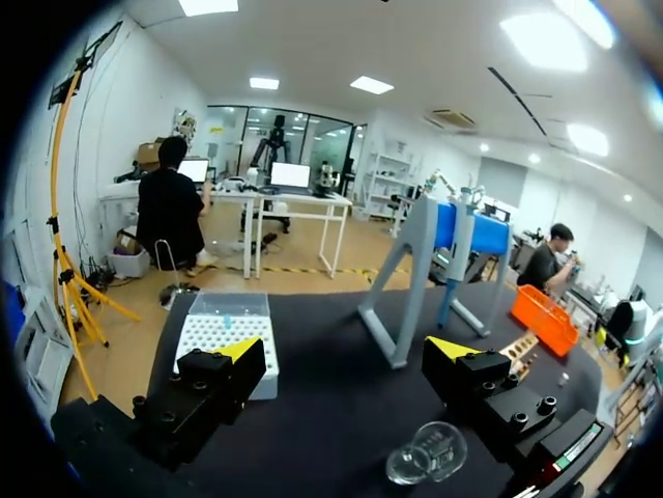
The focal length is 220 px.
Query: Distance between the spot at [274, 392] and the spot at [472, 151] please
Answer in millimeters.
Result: 6729 mm
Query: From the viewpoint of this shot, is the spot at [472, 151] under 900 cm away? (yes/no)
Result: yes
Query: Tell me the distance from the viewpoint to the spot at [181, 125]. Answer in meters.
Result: 2.664 m
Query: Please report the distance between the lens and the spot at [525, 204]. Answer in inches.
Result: 155.6 in
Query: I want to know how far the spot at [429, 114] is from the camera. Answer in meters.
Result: 3.523 m
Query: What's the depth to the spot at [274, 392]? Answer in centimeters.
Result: 23.9 cm
